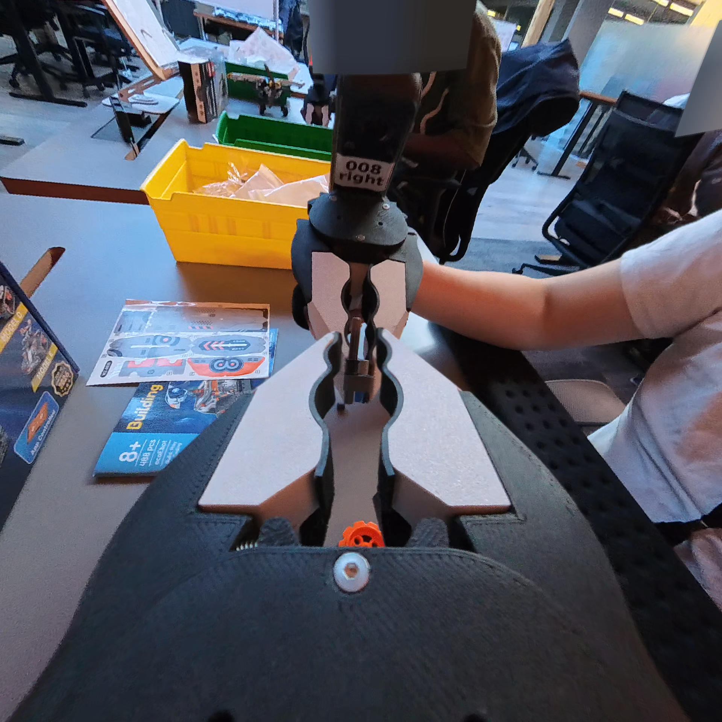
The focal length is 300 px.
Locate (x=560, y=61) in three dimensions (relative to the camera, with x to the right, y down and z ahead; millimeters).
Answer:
(591, -886, 896)

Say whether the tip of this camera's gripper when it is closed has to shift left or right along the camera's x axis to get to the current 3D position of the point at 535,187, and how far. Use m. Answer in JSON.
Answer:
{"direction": "right", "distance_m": 2.228}

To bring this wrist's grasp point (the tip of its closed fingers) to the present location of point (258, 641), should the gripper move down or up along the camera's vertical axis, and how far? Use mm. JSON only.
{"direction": "down", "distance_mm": 54}

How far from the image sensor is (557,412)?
0.349 metres

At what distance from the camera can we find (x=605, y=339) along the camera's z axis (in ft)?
1.171

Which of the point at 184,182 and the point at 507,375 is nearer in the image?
the point at 507,375

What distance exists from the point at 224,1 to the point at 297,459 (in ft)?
13.105

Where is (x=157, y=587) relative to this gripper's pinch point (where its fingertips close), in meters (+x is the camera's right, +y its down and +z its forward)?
(-0.034, 0.053, -0.101)

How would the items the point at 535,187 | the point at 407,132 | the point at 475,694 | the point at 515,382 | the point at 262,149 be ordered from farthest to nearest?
the point at 535,187
the point at 262,149
the point at 515,382
the point at 407,132
the point at 475,694

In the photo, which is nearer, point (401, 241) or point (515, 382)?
point (401, 241)

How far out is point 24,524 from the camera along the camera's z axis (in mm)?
213

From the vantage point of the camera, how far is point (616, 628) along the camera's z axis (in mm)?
47

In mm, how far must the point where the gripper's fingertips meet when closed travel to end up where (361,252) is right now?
89

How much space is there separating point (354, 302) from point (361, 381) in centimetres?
9.8

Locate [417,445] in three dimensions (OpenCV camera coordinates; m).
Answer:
(0.015, 0.021, 0.077)

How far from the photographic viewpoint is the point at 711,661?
8.40 inches

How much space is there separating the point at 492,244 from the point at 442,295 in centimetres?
246.7

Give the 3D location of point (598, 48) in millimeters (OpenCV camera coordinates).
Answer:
(3380, -4452, 4318)

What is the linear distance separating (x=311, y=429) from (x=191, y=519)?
33 millimetres

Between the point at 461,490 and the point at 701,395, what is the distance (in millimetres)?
383

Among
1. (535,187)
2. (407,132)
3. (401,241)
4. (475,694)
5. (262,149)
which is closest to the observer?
(475,694)

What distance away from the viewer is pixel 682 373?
0.317 meters

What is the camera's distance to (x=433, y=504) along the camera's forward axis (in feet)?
0.212

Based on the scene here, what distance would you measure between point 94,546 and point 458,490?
0.273 metres

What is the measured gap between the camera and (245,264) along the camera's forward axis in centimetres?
46.1

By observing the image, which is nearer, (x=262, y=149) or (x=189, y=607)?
(x=189, y=607)

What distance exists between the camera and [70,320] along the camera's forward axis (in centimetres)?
33.7
